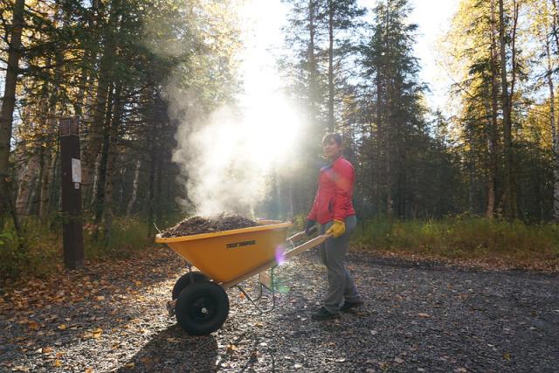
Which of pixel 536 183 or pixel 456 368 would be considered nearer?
pixel 456 368

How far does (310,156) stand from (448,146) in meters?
12.5

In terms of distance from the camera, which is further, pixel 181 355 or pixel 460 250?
pixel 460 250

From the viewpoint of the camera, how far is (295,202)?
27422 millimetres

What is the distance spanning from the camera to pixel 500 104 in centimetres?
1250

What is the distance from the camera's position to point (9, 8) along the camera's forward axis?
16.9ft

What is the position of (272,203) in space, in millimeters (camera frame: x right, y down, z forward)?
(-682, 1819, 34844)

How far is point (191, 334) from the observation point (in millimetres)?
3490

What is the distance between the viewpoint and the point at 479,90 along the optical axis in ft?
48.7

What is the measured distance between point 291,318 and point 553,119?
1448 cm

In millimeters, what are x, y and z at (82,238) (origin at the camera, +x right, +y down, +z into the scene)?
(-3771, 1003, 6406)

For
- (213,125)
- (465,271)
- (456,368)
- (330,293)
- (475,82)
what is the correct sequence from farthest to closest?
(475,82) > (213,125) > (465,271) > (330,293) > (456,368)

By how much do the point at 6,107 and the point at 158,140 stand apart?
16.6ft

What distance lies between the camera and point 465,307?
4.71 meters

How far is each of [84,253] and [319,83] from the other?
13950 millimetres

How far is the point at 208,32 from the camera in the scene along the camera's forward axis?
12.4 m

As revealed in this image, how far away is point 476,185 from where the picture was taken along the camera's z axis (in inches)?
1009

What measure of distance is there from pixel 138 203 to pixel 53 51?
54.5 ft

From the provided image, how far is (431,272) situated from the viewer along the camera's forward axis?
7246 mm

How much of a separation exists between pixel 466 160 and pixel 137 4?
66.7ft

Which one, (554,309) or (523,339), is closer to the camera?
(523,339)

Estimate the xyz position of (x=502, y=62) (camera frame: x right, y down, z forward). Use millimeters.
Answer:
(7633, -4242, 11445)

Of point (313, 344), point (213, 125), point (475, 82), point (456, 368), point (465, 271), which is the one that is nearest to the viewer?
point (456, 368)
